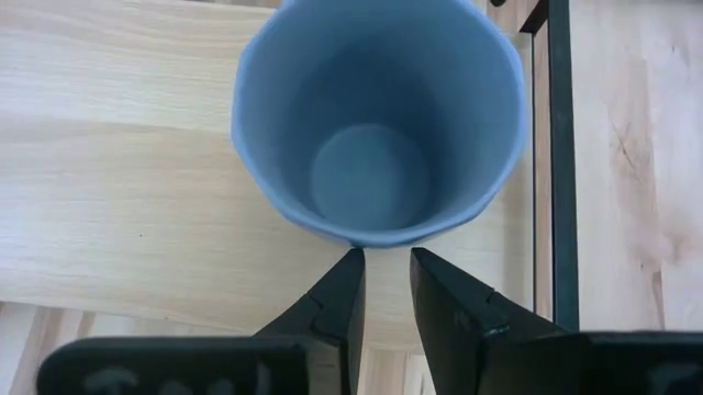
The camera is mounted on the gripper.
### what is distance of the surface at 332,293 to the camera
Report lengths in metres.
0.075 metres

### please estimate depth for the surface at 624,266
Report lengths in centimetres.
33.2 centimetres

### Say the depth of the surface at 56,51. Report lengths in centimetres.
22.0 centimetres

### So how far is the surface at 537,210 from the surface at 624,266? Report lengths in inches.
8.4 inches

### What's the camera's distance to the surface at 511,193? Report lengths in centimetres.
19.8 centimetres

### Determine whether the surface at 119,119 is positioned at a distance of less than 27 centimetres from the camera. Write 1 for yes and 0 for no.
1

